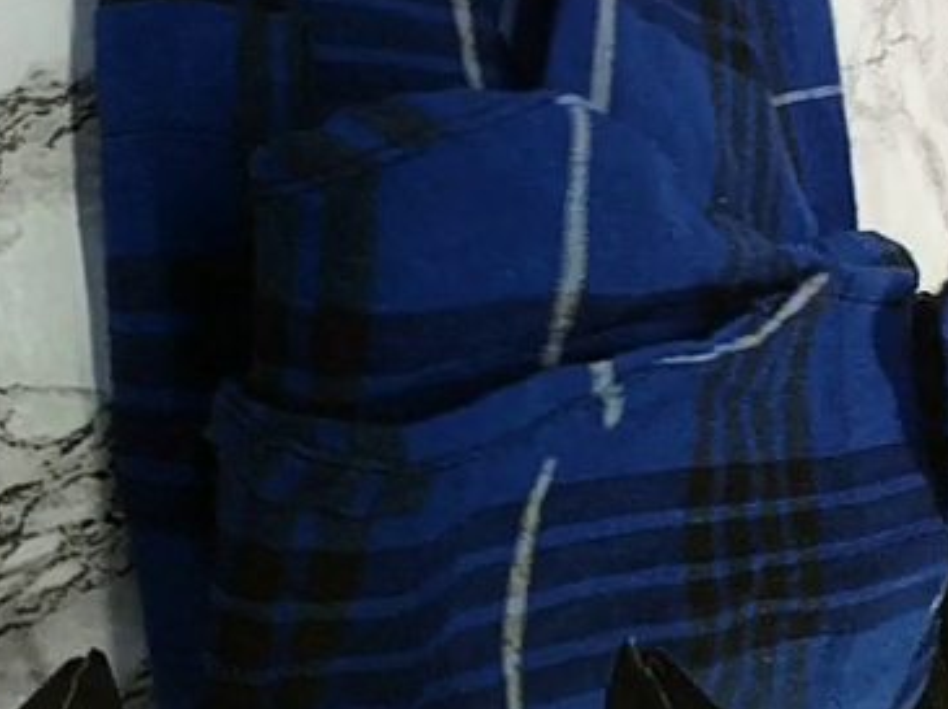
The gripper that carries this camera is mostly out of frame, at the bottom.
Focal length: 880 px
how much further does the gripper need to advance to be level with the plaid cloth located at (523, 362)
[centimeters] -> That'd be 3.6 cm.
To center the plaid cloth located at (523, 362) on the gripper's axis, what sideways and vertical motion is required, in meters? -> Go 0.021 m to the right and 0.025 m up.
